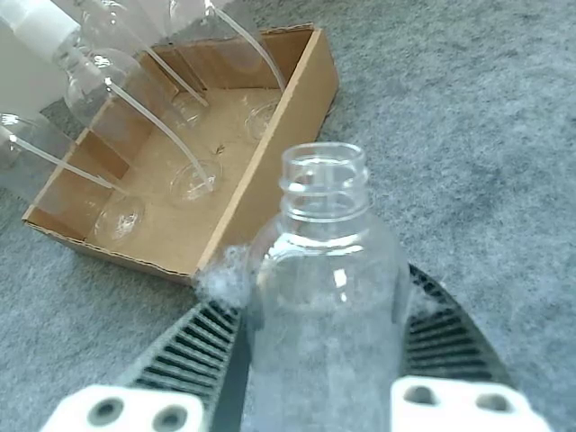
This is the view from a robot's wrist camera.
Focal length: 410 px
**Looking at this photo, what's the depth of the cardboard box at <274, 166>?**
20.4 cm

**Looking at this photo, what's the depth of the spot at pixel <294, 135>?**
21.6 cm

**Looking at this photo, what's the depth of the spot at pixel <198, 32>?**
19.7 cm

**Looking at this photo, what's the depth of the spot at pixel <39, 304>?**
26.6 cm

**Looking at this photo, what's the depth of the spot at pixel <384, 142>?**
21.7 cm

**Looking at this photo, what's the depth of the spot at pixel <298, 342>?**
10.6 cm

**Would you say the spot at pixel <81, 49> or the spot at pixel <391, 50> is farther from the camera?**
The spot at pixel <391, 50>

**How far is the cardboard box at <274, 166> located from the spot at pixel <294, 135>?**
2.4 cm

